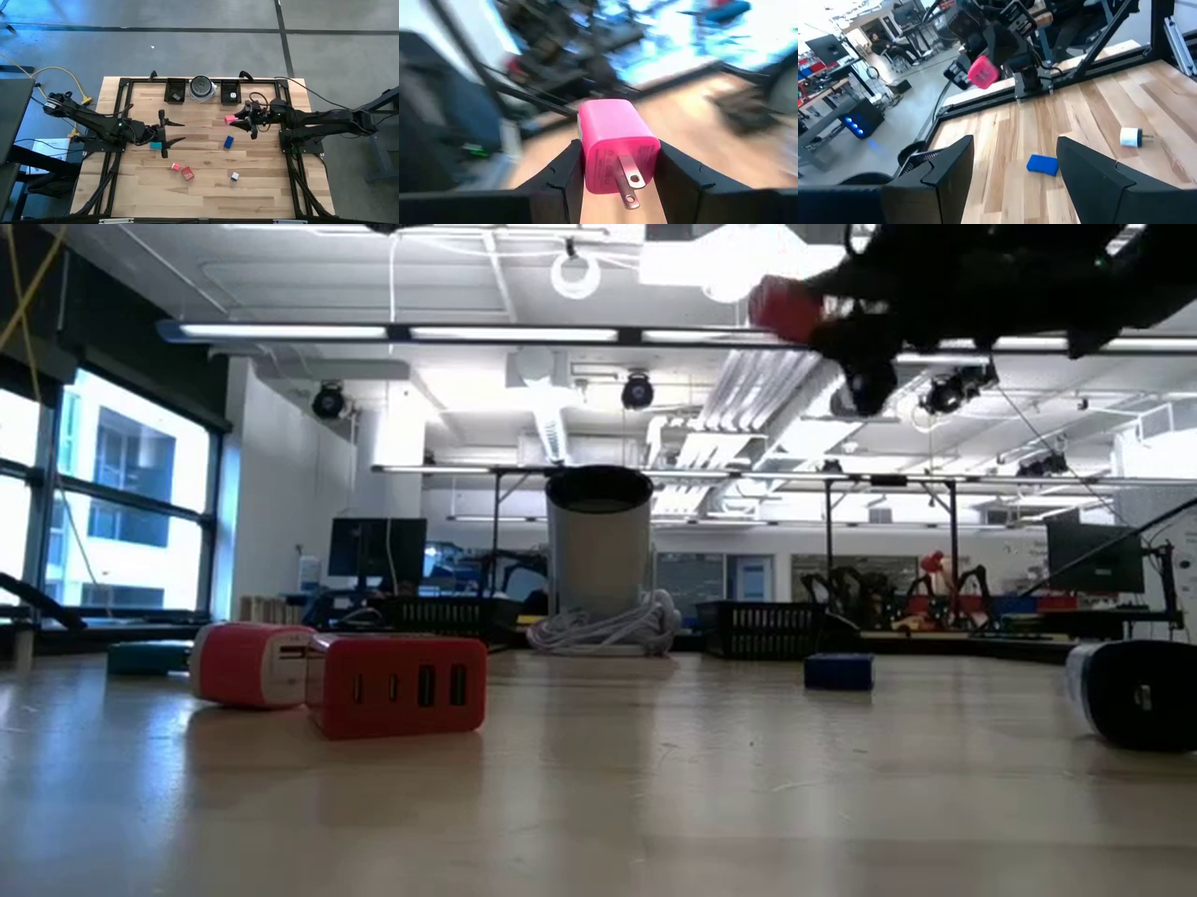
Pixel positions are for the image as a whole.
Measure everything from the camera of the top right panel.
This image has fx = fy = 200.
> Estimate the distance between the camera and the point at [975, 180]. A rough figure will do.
47 cm
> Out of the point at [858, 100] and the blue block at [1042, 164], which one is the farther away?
The point at [858, 100]
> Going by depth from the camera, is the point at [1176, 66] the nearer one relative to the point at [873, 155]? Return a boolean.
True
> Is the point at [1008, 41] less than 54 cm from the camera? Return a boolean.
True
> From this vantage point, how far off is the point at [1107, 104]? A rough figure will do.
49 cm
